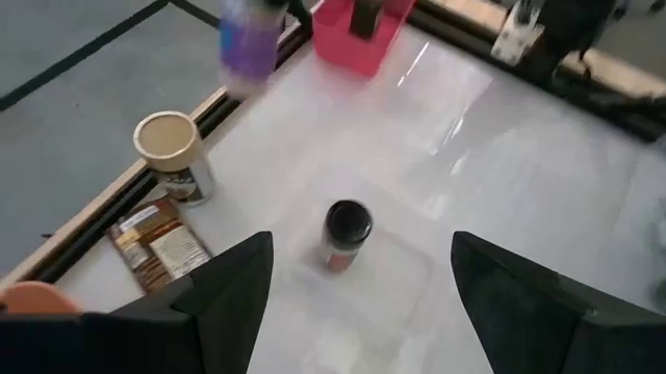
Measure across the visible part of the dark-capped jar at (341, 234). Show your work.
Actual span ≈ 4.1 cm
Opposite edges: (324, 224), (361, 246)
Apparent span = √((361 - 324)² + (246 - 224)²) = 43 px
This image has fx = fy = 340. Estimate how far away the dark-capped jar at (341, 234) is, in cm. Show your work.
Distance = focal length · actual span / apparent span = 340 · 4.1 / 43 = 32.4 cm
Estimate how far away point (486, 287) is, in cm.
8.6
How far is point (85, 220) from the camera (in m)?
0.374
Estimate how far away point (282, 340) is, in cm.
35.7
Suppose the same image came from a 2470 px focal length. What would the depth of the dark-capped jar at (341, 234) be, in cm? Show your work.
Distance = focal length · actual span / apparent span = 2470 · 4.1 / 43 = 235.5 cm
